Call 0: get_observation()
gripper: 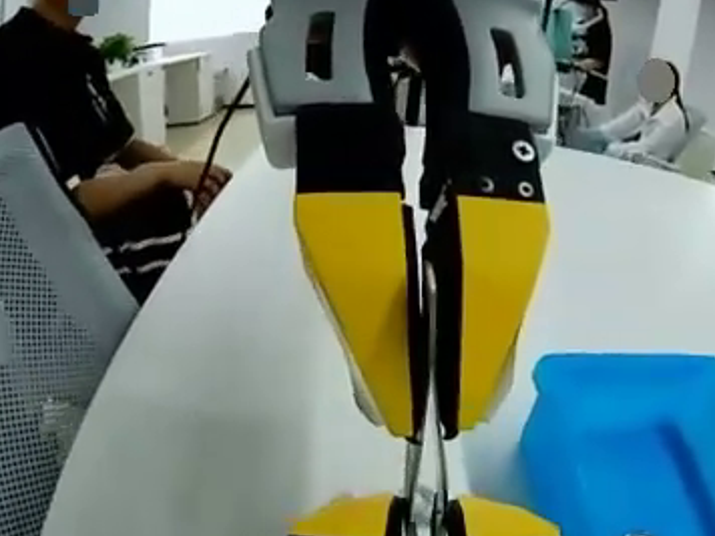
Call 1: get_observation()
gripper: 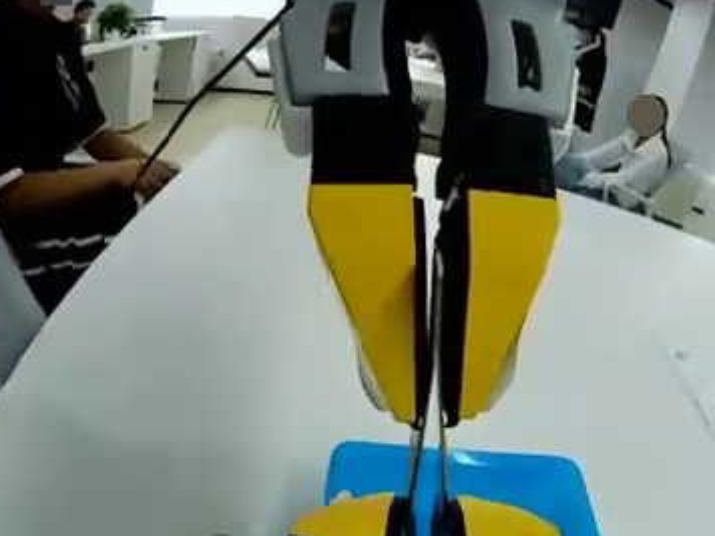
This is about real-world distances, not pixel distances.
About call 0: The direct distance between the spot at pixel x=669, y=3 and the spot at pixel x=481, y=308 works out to 483cm.
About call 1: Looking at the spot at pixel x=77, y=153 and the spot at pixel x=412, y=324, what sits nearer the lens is the spot at pixel x=412, y=324.
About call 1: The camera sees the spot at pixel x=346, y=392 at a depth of 27cm.
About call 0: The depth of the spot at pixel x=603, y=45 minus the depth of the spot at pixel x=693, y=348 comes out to 159cm.
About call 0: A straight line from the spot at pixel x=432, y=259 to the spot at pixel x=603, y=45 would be 252cm long.
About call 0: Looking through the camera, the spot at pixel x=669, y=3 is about 276cm away.
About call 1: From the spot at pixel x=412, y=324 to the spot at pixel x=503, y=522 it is 5cm.
